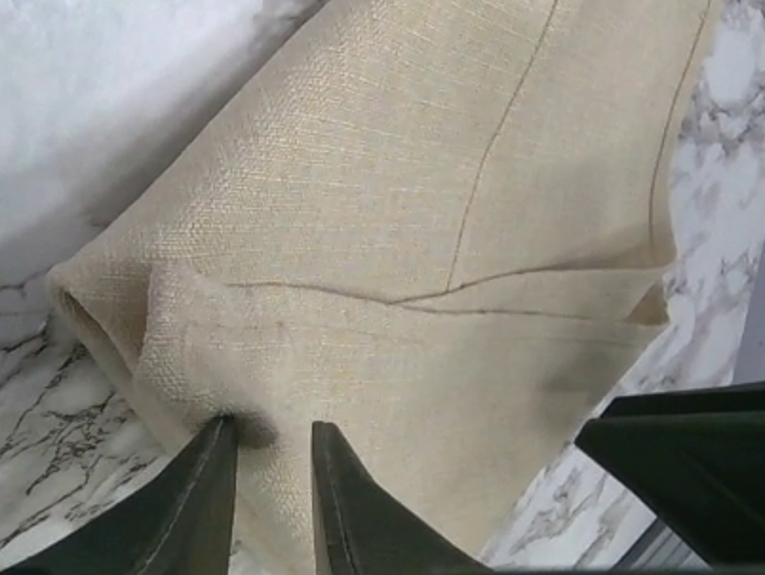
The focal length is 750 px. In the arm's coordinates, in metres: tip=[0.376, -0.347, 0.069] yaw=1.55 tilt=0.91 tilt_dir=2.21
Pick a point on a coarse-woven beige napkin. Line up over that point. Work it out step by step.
Coarse-woven beige napkin: pixel (410, 248)
Going straight down, the gripper lands at: (205, 404)
Gap right in the image ~ 0.094 m
Gap up in the image ~ 0.015 m
Image right, in the arm's axes = (cos(yaw), sin(yaw)) = (cos(1.55), sin(1.55)) = (0.021, 1.000)
Image up, in the arm's axes = (-sin(yaw), cos(yaw)) = (-1.000, 0.021)
Move = gap right * image right + gap up * image up = 0.094 * (0.021, 1.000) + 0.015 * (-1.000, 0.021) = (-0.013, 0.094) m
Target = tip + move = (0.376, -0.347) + (-0.013, 0.094) = (0.363, -0.253) m
Length of the move = sqrt((-0.013)**2 + 0.094**2) = 0.095 m
Already lined up (within 0.02 m)? 0.095 >= 0.02, so no
